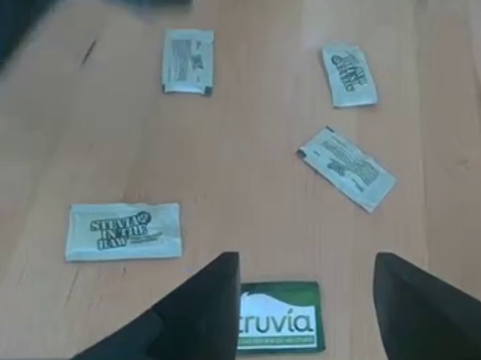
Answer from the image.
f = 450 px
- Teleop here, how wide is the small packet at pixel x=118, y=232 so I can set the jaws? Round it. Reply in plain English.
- The small packet at pixel x=118, y=232: about 3cm.
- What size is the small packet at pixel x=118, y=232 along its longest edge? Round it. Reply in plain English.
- Roughly 6cm at its longest.
